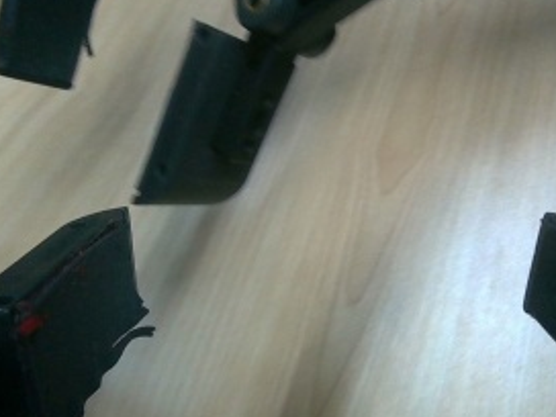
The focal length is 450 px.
How far into the scene is point column 76, row 150, counting from the camera in inches? Just the number.
9.4
Camera-to-point column 354, row 191 range in inches? Just the number.
8.7
From this vantage point, how far off is point column 446, row 15 in inches? Just the number.
10.6
How far is point column 162, row 354 from where the picture was taken in inches? Just the number.
7.6
